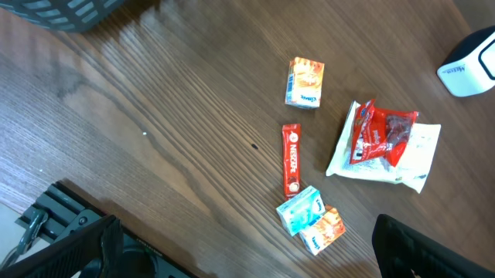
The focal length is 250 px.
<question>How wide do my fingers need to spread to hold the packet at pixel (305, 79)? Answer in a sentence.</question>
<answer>I'd say 2.1 inches.</answer>
